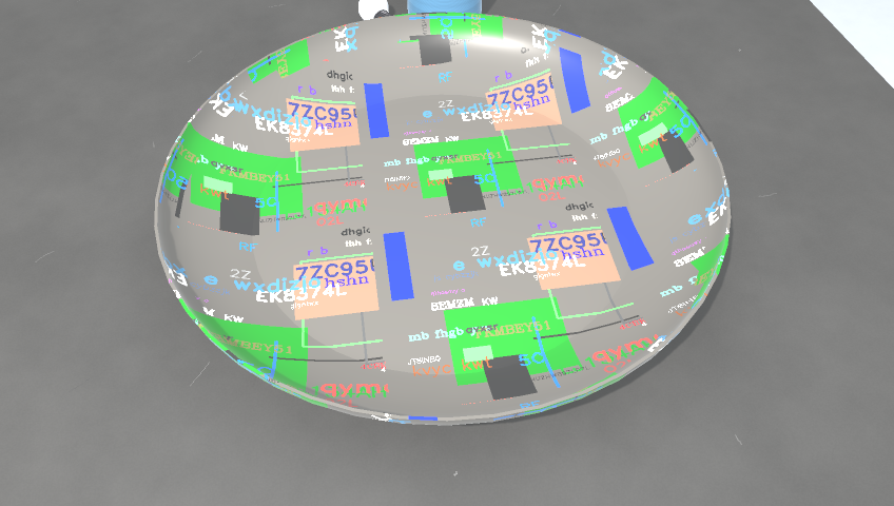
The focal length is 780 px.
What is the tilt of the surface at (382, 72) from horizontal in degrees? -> 28
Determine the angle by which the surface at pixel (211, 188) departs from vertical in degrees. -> 58
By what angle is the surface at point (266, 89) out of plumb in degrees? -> 45
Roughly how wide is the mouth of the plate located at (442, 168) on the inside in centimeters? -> 27.5
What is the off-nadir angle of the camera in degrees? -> 41
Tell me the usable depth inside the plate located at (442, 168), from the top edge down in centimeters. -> 3.2
